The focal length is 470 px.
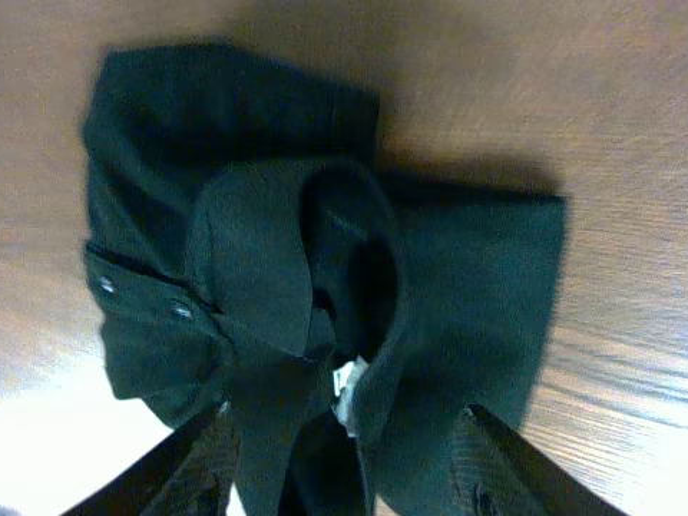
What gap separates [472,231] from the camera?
191 millimetres

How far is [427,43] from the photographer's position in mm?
205

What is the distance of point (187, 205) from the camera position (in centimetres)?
20.4

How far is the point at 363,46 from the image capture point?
22.0cm

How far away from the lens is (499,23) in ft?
0.621

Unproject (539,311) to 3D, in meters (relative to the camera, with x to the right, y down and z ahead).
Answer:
(0.080, 0.022, 0.189)

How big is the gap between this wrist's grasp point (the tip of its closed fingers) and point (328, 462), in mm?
130

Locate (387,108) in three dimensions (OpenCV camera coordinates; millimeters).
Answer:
(20, -70, 218)

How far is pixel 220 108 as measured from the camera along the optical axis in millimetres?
212

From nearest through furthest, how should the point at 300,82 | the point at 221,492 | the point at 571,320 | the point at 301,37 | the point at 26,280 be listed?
1. the point at 221,492
2. the point at 571,320
3. the point at 300,82
4. the point at 301,37
5. the point at 26,280

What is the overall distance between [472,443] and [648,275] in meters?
0.130

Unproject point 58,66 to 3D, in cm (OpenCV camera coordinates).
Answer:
(-21.3, -14.2, 34.2)

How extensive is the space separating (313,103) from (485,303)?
11.6cm

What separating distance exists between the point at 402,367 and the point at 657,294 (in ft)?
0.341

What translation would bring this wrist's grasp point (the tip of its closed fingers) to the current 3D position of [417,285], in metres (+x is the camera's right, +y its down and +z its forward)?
(0.032, -0.023, 0.105)

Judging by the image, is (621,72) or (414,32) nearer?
(621,72)

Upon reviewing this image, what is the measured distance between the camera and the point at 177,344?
0.238 meters

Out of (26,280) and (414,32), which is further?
(26,280)

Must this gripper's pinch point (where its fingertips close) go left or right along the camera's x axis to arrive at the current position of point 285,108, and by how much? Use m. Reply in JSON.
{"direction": "left", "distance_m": 0.026}

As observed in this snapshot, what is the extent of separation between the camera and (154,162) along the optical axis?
0.209 m

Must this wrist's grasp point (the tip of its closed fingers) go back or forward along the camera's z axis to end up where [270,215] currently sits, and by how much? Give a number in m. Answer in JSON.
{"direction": "forward", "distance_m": 0.092}

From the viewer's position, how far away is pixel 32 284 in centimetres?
40.2

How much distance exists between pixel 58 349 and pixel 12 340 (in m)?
0.078

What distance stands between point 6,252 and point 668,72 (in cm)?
49.5

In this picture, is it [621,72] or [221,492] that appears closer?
[221,492]

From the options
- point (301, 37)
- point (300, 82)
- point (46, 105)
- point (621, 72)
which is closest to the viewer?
point (621, 72)

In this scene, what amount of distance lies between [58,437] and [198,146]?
35.2 centimetres
